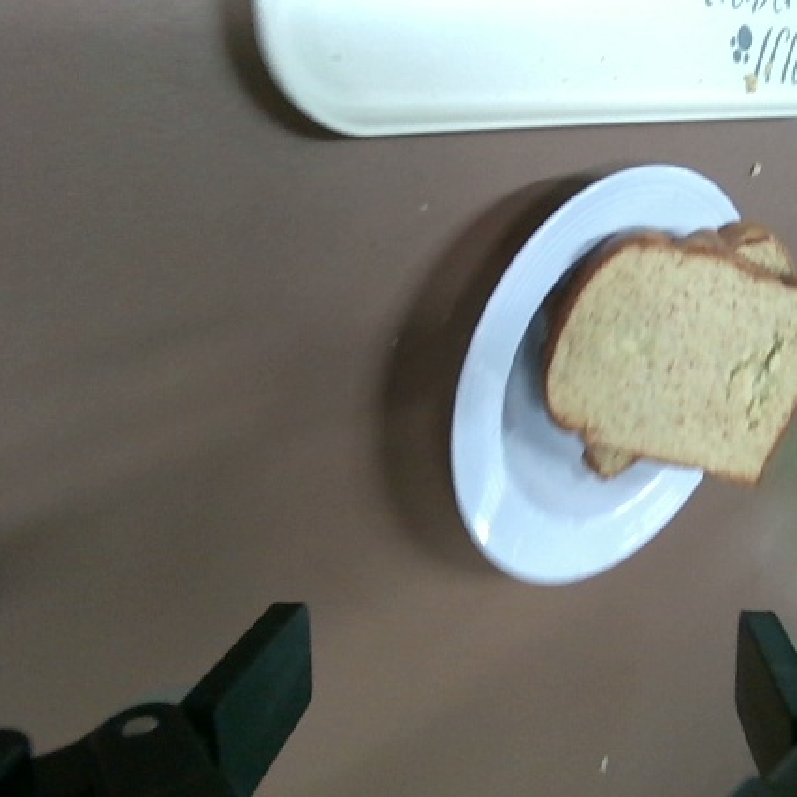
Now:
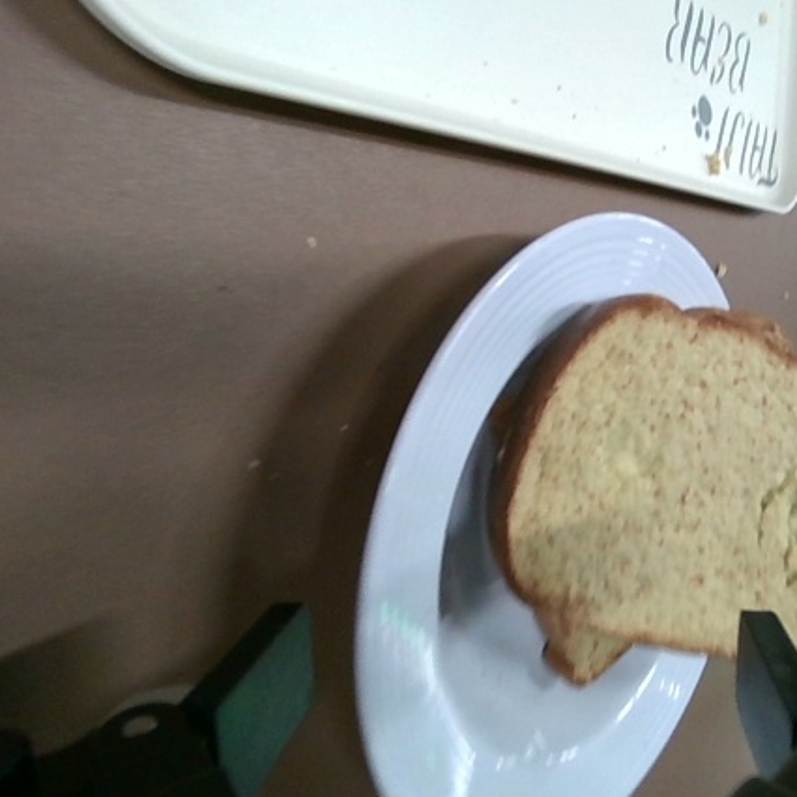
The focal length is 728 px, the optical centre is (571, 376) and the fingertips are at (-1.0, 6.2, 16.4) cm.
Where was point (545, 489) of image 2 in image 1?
[572, 360]
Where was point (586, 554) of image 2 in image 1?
[599, 401]
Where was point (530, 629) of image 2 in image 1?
[573, 439]
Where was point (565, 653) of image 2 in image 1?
[594, 457]
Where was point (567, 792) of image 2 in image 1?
[588, 543]
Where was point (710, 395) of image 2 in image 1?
[691, 301]
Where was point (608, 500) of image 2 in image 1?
[615, 368]
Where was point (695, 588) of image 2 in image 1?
[676, 426]
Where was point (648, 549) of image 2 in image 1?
[643, 399]
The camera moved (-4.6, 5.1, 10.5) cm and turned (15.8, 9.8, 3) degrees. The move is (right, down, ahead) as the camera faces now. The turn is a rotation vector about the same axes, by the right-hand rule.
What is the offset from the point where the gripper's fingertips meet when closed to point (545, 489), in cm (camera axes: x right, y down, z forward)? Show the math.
In image 1: (572, 360)
Lens distortion: small
Corrected for the turn = (572, 360) rotated by (-15.8, -9.8, -3) degrees = (448, 570)
Disparity in x = 448 - 545 = -97 px
Pixels from centre = 448 - 571 = -123 px
Depth = (focal length * move right - pixels from centre * move ahead) / disparity = (728 * (-4.6) - (-123) * 10.5) / (-97) = (-3348.8 - (-1291.5)) / (-97) = -2057.3 / (-97) = 21.2 cm
Right of the camera = (x - centre x) * depth / focal length = (545 - 571) * 21.2 / 728 = -0.8 cm
Down from the camera = (y - centre y) * depth / focal length = (489 - 376) * 21.2 / 728 = 3.3 cm
From the fingertips = (right, down, depth) - fingertips = (-0.8, 3.3, 21.2) - (-1.0, 6.2, 16.4) = (0.2, -2.9, 4.8) cm
Between the fingers? no
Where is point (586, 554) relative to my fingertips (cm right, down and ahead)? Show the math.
In image 1: (599, 401)
Lens distortion: small
Corrected for the turn = (599, 401) rotated by (-15.8, -9.8, -3) degrees = (478, 613)
Disparity in x = 478 - 586 = -108 px
Pixels from centre = 478 - 571 = -93 px
Depth = (focal length * move right - pixels from centre * move ahead) / disparity = (728 * (-4.6) - (-93) * 10.5) / (-108) = (-3348.8 - (-976.5)) / (-108) = -2372.3 / (-108) = 22.0 cm
Right of the camera = (x - centre x) * depth / focal length = (586 - 571) * 22.0 / 728 = 0.5 cm
Down from the camera = (y - centre y) * depth / focal length = (554 - 376) * 22.0 / 728 = 5.4 cm
From the fingertips = (right, down, depth) - fingertips = (0.5, 5.4, 22.0) - (-1.0, 6.2, 16.4) = (1.5, -0.8, 5.6) cm
Between the fingers? no
